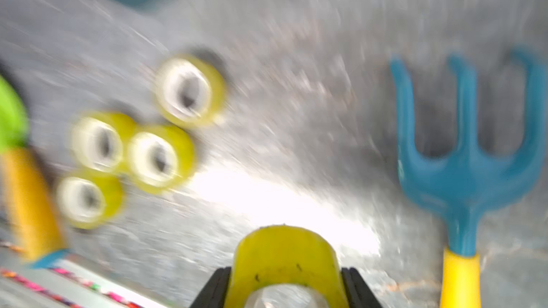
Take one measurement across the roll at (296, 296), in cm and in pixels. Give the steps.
Real span ≈ 3.7 cm
Edges: (226, 295), (346, 297)
Span in pixels = √((346 - 226)² + (297 - 295)²) = 120 px
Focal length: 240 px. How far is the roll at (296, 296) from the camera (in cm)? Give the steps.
Distance = focal length × real span / span in pixels = 240 × 3.7 / 120 = 7.4 cm
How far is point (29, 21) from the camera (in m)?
0.20
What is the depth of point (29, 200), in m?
0.20
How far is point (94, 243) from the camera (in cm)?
22.0
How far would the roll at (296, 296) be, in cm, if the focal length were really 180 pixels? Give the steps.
Distance = focal length × real span / span in pixels = 180 × 3.7 / 120 = 5.5 cm
